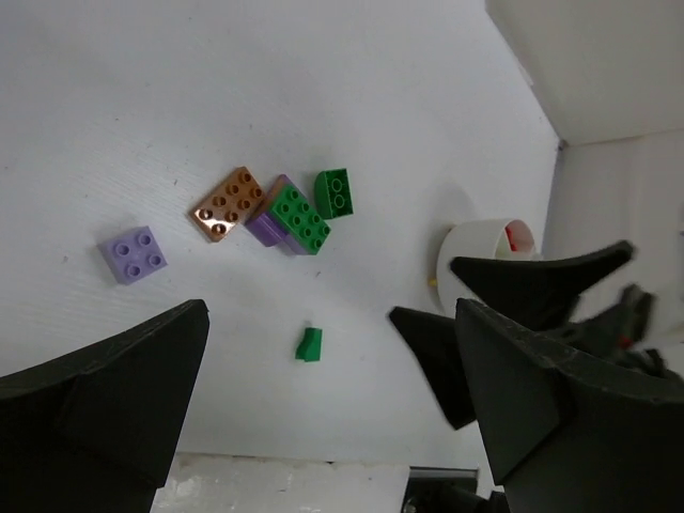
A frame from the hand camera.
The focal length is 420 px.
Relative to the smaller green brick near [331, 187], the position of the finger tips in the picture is lower.
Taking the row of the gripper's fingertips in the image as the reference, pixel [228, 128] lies above it.
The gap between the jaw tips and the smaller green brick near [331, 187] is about 274 mm.
